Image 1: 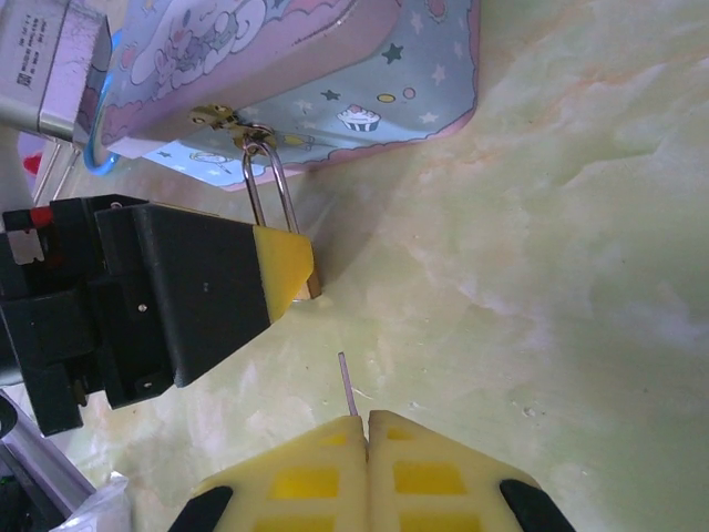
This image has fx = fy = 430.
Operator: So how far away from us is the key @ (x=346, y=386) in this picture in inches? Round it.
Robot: 7 inches
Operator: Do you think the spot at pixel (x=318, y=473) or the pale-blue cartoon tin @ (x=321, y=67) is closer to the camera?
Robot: The spot at pixel (x=318, y=473)
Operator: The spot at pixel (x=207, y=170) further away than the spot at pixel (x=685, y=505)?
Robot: Yes
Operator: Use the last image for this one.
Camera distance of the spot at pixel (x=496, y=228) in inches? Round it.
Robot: 6 inches
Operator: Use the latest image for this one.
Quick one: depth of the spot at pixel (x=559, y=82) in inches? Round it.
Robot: 6 inches
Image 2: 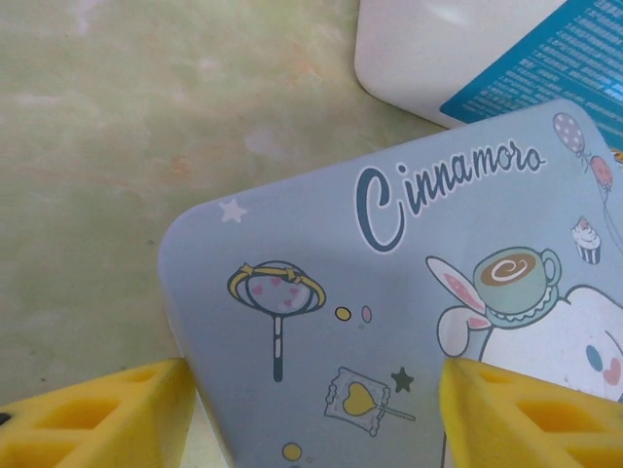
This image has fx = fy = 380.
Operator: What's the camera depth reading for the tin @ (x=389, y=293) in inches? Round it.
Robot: 4 inches
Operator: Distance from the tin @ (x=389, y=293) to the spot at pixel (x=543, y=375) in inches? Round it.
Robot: 2 inches
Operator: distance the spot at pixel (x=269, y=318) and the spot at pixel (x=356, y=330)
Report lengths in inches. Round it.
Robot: 1 inch
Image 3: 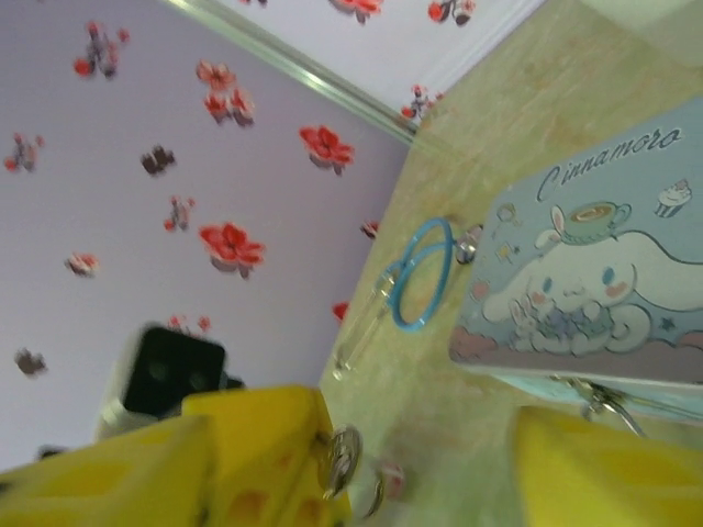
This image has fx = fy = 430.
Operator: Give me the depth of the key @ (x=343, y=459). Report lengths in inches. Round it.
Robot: 4 inches
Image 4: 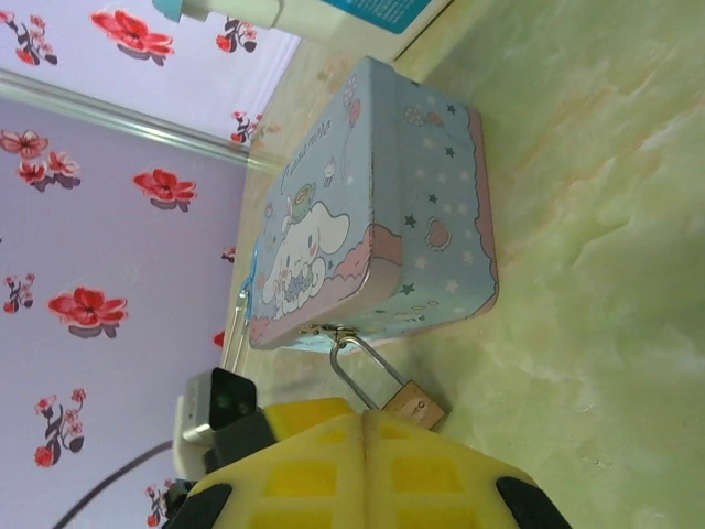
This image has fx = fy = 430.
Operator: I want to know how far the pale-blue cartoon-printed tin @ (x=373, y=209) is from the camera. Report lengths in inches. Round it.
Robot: 7 inches
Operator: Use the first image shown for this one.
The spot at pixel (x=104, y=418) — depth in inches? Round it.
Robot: 12 inches
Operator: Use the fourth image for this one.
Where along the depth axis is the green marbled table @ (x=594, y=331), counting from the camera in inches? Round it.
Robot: 6 inches
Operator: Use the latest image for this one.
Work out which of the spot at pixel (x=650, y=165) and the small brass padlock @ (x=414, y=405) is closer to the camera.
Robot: The spot at pixel (x=650, y=165)
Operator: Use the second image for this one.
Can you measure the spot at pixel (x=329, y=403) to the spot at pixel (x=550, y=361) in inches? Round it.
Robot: 3 inches
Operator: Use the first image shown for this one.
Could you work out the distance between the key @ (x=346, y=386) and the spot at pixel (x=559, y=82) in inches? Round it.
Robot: 6 inches
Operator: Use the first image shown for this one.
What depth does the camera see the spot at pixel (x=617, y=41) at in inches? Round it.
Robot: 6 inches
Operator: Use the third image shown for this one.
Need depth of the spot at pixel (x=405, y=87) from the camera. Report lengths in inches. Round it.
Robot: 32 inches
